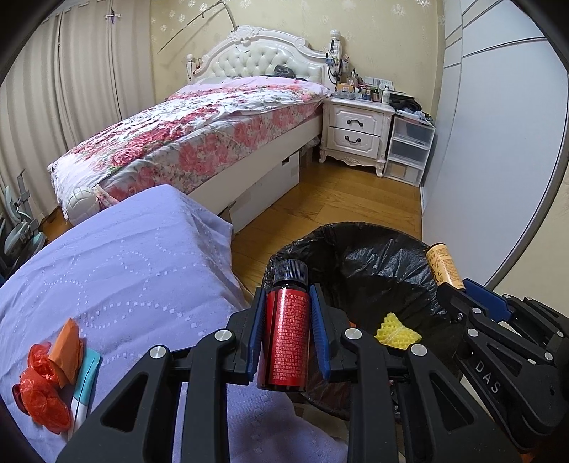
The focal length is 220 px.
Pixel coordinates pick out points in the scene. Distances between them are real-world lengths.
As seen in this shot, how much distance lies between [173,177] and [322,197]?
960 mm

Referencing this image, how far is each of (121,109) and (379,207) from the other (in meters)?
3.05

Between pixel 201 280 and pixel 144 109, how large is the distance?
3.22 m

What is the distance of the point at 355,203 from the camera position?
1.31 metres

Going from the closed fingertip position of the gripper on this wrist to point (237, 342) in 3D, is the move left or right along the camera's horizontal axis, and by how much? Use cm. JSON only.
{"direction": "left", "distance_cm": 1.9}

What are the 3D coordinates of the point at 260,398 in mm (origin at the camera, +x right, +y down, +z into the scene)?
(-15, 90, 99)

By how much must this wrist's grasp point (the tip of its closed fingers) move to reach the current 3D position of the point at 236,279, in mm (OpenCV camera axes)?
(-69, 19, 158)

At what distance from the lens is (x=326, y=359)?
2.68 inches

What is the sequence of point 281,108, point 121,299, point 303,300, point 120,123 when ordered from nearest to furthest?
point 303,300, point 121,299, point 281,108, point 120,123

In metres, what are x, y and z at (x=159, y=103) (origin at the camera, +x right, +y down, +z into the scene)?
(-1.810, -1.929, 2.253)

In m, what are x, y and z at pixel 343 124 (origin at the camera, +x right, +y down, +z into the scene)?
(0.410, -0.851, 1.420)

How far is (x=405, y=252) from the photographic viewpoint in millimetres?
294

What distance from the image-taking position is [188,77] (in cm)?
198.7

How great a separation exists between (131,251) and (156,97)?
3268mm

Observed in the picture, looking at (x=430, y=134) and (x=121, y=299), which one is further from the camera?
(x=430, y=134)

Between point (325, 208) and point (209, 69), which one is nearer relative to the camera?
point (325, 208)

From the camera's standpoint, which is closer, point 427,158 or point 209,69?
point 427,158

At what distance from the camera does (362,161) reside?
5.114ft

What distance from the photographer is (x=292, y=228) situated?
45.39 inches

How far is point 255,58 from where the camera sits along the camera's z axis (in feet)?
5.15

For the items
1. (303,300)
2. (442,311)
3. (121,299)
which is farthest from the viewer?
(442,311)

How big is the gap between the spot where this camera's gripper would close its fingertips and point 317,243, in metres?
0.17

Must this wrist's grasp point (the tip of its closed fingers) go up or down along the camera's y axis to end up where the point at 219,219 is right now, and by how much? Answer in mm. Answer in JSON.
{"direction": "up", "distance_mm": 68}

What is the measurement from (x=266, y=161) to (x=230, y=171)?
0.910ft

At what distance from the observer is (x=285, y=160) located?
1265 mm

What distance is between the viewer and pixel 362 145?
1.46 m

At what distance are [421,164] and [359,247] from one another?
150.1 centimetres
